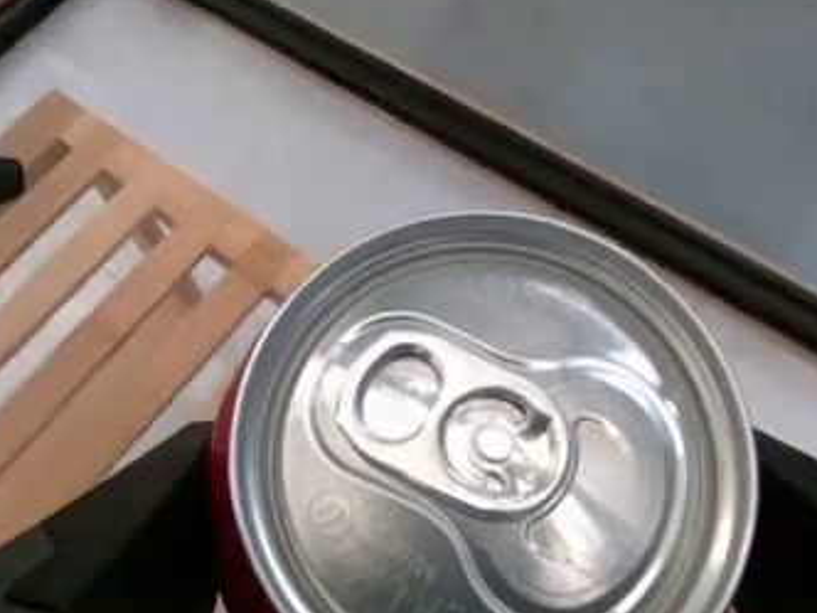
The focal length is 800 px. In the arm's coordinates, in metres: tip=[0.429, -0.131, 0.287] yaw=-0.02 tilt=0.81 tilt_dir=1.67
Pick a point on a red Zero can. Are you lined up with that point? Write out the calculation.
Red Zero can: at (488, 478)
Going straight down, the gripper lands at: (484, 471)
Offset right in the image ≈ 0.001 m
Offset up in the image ≈ -0.007 m
Image right, in the arm's axes = (cos(yaw), sin(yaw)) = (cos(-0.02), sin(-0.02)) = (1.000, -0.020)
Image up, in the arm's axes = (-sin(yaw), cos(yaw)) = (0.020, 1.000)
Move = offset right × image right + offset up × image up = 0.001 × (1.000, -0.020) + (-0.007) × (0.020, 1.000) = (0.001, -0.007) m
New position = tip + move = (0.429, -0.131) + (0.001, -0.007) = (0.430, -0.138) m
Distance to move = √(0.001² + (-0.007)²) = 0.007 m
Lined up (within 0.02 m)? 0.007 < 0.02, so yes
